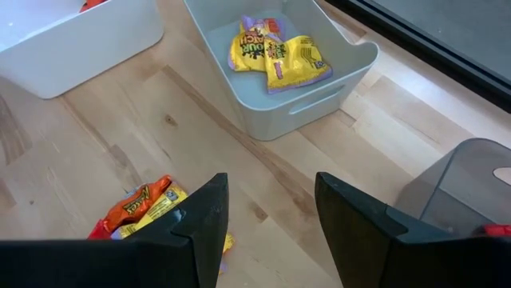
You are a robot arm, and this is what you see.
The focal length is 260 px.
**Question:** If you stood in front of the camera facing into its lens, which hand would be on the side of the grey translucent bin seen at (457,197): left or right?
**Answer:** Left.

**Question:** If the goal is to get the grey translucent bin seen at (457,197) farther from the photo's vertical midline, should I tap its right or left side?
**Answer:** Left.

